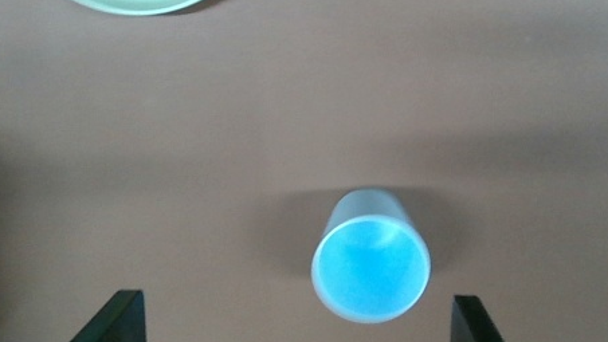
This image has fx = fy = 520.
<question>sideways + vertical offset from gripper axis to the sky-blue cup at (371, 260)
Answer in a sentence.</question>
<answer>Move 42 millimeters right and 69 millimeters down.</answer>
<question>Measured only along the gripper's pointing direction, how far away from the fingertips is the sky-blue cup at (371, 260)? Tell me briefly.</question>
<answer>About 251 millimeters along the axis.</answer>
